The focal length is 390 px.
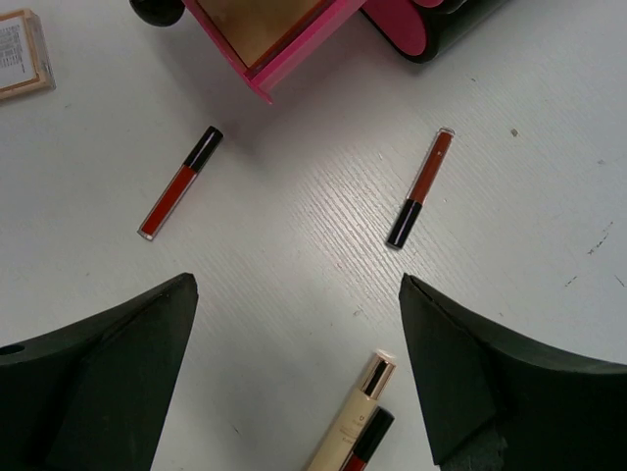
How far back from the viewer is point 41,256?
12.31 inches

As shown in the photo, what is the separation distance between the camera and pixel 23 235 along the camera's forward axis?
31.5 cm

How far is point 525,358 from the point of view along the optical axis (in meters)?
0.072

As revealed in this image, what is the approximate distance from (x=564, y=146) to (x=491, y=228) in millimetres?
93

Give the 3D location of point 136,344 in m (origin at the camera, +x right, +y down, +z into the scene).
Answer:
(-0.047, 0.027, 0.100)

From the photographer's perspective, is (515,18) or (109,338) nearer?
(109,338)

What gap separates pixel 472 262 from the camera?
11.99 inches

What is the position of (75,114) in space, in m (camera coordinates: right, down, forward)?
(-0.203, -0.108, 0.324)

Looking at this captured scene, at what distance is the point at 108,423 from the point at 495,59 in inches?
14.34

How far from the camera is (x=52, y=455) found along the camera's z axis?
0.235 ft

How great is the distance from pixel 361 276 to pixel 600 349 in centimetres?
19.4

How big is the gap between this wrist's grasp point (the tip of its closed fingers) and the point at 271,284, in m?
0.160

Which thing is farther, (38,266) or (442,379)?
(38,266)

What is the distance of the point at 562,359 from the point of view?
0.236ft

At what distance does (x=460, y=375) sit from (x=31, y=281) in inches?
13.60

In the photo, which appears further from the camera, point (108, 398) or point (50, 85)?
point (50, 85)

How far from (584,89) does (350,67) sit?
0.196 m

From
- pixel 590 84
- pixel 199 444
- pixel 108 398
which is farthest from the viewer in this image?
pixel 590 84

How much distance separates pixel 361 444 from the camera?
0.928ft

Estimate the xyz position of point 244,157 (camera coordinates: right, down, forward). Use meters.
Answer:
(-0.057, -0.069, 0.317)

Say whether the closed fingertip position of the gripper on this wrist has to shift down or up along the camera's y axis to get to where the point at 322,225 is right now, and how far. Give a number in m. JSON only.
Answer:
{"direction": "up", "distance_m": 0.030}

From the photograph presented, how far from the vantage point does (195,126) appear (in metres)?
0.321

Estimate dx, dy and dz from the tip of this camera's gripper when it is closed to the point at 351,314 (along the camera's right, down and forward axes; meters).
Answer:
(0.036, 0.041, 0.153)

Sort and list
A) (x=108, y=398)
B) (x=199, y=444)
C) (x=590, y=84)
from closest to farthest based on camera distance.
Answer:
1. (x=108, y=398)
2. (x=199, y=444)
3. (x=590, y=84)

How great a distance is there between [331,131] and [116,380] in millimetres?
266

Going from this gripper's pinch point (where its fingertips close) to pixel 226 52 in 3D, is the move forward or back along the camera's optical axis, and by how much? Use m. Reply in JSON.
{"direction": "forward", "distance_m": 0.047}

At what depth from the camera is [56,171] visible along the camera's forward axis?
1.048 feet
